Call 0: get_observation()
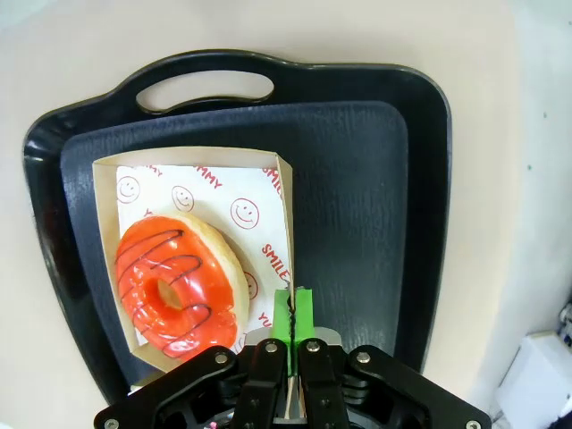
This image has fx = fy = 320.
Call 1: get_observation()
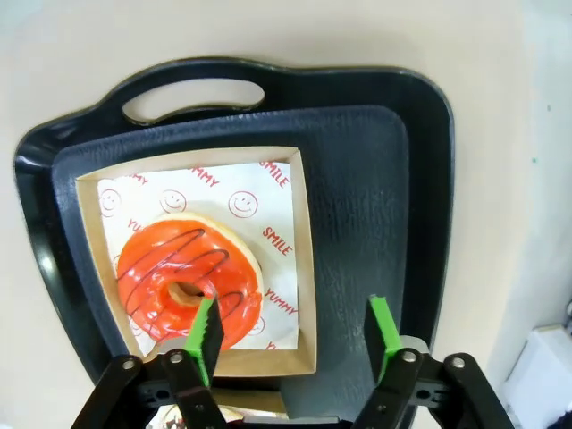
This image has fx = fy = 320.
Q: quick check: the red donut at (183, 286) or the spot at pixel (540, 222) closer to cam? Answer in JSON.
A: {"value": "red donut at (183, 286)"}
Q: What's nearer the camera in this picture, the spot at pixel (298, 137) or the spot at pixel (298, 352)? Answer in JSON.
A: {"value": "spot at pixel (298, 137)"}
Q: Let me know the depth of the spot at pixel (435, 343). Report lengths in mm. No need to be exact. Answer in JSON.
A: {"value_mm": 237}
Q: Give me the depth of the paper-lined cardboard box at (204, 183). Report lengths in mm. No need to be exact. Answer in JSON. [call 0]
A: {"value_mm": 168}
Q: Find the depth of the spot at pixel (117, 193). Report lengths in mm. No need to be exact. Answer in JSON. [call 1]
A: {"value_mm": 183}
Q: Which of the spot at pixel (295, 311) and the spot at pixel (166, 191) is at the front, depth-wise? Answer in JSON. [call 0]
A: {"value": "spot at pixel (295, 311)"}
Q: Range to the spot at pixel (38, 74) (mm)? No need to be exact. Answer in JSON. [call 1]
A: {"value_mm": 172}
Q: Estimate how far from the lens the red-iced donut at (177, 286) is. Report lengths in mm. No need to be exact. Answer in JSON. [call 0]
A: {"value_mm": 163}
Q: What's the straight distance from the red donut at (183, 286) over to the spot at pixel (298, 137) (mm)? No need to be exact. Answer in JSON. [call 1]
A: {"value_mm": 111}
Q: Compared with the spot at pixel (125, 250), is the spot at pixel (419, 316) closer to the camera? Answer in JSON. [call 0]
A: {"value": false}
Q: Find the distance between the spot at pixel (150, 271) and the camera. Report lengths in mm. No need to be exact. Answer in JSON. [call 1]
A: {"value_mm": 168}
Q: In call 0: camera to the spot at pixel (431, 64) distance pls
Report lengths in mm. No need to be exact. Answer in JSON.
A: {"value_mm": 178}
